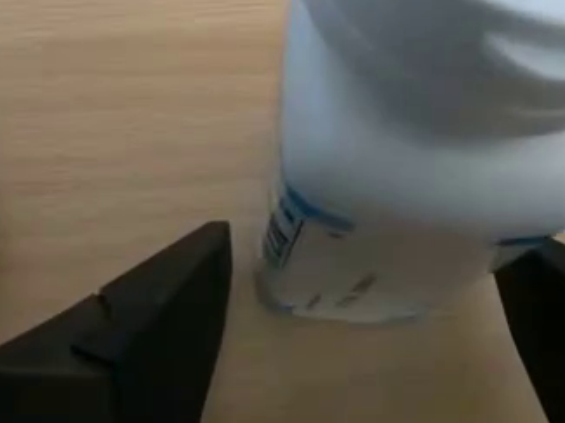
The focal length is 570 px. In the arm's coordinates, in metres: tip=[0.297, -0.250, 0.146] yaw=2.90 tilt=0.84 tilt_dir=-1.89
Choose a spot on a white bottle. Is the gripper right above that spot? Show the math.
White bottle: pixel (477, 73)
Going straight down, the gripper lands at: (370, 242)
Error right in the picture ≈ -0.003 m
Error up in the picture ≈ -0.006 m (measured in the arm's xy plane; from this camera angle, the point appears above the landing spot)
Picture right, in the arm's axes = (cos(yaw), sin(yaw)) = (cos(2.90), sin(2.90)) = (-0.971, 0.239)
Picture up, in the arm's axes = (-sin(yaw), cos(yaw)) = (-0.239, -0.971)
Move = error right · picture right + error up · picture up = -0.003 · (-0.971, 0.239) + (-0.006) · (-0.239, -0.971) = (0.004, 0.005) m
New position = tip + move = (0.297, -0.250) + (0.004, 0.005) = (0.301, -0.245) m
Length of the move = √(0.004² + 0.005²) = 0.006 m
Lined up (within 0.02 m)? 0.006 < 0.02, so yes
